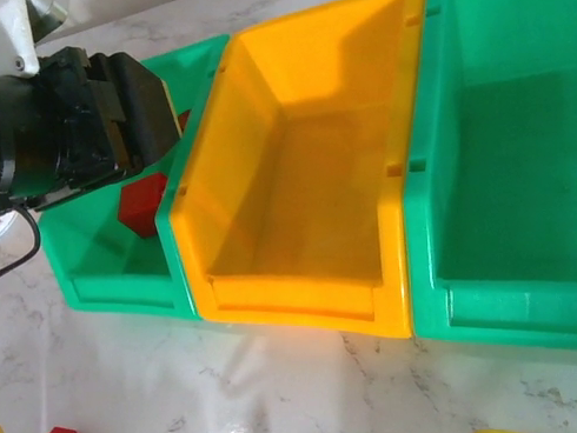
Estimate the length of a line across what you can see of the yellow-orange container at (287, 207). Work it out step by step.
Real size ≈ 18.0 cm
Opposite edges: (288, 323), (301, 13)
Size in pixels = sqrt((301 - 288)^2 + (323 - 13)^2) = 310 px
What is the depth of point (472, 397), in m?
0.22
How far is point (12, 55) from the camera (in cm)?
21.5
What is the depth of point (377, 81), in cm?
29.4
